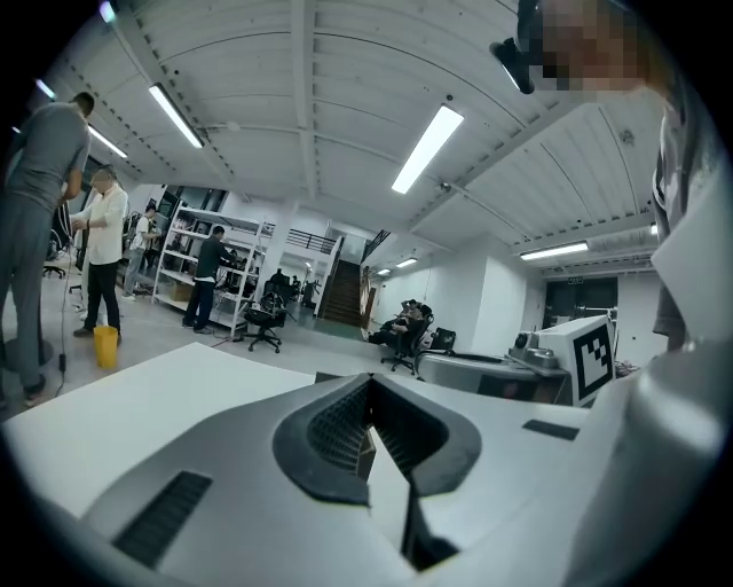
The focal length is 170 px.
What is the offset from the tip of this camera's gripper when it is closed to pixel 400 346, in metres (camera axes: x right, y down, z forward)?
(0.570, 0.927, 2.781)

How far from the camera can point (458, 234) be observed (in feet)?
10.529

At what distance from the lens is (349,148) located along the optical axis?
186.8 cm

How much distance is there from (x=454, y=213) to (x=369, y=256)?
228.2 cm

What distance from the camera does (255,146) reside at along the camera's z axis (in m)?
1.902

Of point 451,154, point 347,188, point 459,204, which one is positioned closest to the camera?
point 451,154

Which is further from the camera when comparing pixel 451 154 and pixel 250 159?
pixel 250 159

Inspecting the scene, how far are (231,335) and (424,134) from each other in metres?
3.377

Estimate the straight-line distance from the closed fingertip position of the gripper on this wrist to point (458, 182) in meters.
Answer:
2.619

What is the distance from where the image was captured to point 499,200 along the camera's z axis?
76.95 inches

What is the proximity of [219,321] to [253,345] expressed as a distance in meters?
0.755

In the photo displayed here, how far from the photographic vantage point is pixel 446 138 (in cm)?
107.5

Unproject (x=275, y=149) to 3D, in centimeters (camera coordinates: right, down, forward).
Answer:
(-137.8, -212.4, 199.1)

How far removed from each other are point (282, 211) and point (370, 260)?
2371 millimetres

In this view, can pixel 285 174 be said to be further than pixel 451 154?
Yes

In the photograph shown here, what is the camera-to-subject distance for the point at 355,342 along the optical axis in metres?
3.209

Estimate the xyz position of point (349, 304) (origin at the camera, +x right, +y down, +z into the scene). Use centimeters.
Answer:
(-41.4, 33.6, 413.5)

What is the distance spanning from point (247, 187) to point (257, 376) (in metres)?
3.902

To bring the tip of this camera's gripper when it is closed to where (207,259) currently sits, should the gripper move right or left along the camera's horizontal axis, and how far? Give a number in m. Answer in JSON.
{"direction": "left", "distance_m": 2.205}

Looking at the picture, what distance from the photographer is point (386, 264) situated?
466.0 cm

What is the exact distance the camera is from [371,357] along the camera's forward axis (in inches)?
128.02

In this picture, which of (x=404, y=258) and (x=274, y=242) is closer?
(x=274, y=242)

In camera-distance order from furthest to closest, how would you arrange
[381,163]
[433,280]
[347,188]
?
[433,280]
[347,188]
[381,163]

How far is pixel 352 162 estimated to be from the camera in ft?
6.935

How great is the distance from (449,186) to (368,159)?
1.143 m

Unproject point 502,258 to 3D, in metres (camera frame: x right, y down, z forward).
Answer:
(2.631, -0.623, 2.837)

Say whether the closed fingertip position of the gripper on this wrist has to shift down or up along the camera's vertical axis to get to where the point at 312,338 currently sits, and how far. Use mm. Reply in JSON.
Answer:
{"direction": "down", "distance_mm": 835}
